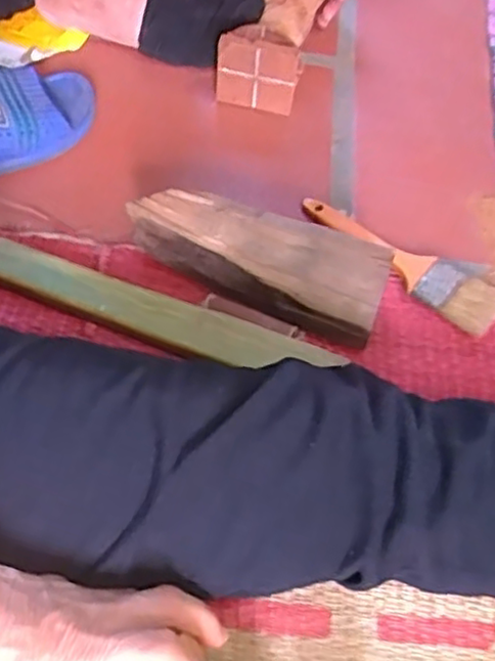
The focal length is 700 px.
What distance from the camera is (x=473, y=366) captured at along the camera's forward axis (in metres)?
0.53

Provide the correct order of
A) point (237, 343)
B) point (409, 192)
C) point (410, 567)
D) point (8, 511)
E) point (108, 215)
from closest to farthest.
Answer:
point (8, 511)
point (410, 567)
point (237, 343)
point (108, 215)
point (409, 192)

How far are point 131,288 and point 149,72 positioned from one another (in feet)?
0.91

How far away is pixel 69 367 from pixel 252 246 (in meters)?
0.19

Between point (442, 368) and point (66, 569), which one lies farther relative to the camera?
point (442, 368)

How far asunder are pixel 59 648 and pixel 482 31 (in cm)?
68.3

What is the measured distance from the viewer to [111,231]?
1.844 ft

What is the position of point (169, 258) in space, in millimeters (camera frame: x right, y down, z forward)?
(-61, -57, 542)

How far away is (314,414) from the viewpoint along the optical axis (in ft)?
1.23

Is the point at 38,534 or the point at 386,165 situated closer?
the point at 38,534

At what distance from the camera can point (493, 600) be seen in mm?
445

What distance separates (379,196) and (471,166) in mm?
90

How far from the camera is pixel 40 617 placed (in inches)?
12.81

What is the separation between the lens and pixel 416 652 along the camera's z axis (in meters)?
0.43

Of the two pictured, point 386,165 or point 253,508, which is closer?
point 253,508

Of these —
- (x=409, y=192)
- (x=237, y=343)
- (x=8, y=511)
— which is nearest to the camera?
(x=8, y=511)

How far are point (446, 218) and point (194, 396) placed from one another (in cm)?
33.8

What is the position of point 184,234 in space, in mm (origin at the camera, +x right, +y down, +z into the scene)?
(-47, -71, 515)

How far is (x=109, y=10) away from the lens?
0.66 m

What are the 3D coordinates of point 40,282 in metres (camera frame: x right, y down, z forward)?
(-0.157, -0.036, 0.520)

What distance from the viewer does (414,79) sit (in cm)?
69.3

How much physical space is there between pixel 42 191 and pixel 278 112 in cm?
23.4

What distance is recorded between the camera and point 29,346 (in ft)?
1.29
